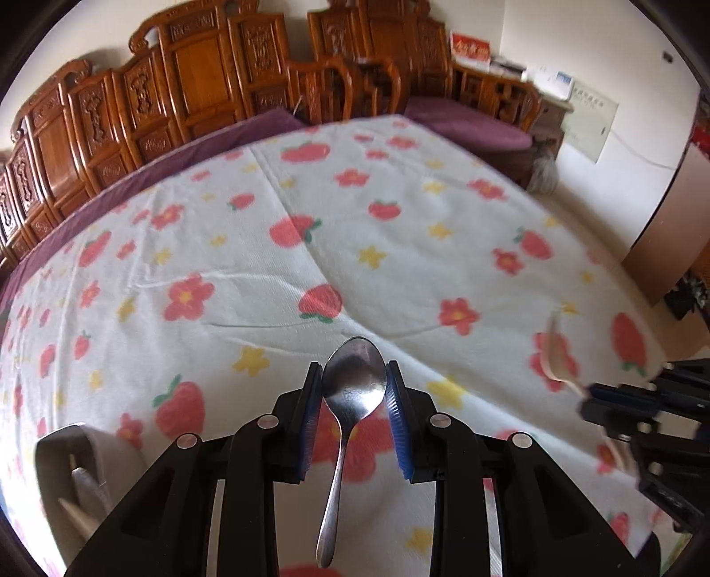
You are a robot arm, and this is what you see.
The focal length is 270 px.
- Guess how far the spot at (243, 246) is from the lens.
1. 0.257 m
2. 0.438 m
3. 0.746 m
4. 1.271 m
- 1. 0.257 m
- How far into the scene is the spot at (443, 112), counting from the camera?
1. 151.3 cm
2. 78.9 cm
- 2. 78.9 cm
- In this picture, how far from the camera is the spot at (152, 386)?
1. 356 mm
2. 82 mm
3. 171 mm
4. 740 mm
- 3. 171 mm
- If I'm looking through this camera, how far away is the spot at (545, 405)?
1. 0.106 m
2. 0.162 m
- 2. 0.162 m
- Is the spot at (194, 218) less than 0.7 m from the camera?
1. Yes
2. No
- 1. Yes
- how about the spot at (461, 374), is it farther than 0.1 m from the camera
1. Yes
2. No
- 1. Yes
